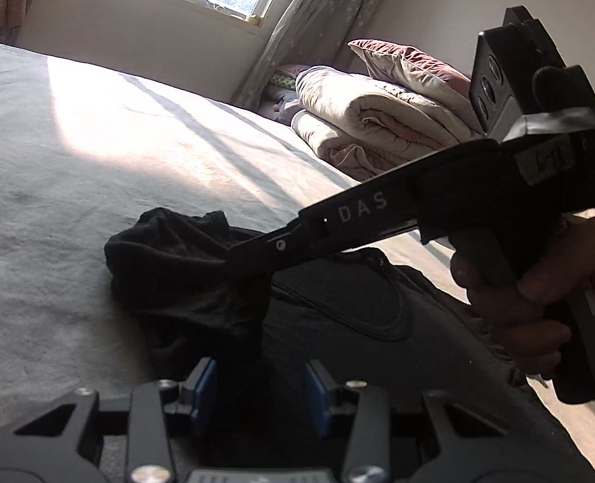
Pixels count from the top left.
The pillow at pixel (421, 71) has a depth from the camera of 108.0 cm.
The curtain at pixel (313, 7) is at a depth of 203.2 cm.
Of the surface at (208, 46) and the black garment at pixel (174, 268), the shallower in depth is the black garment at pixel (174, 268).
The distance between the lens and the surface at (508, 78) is 12.9 cm.
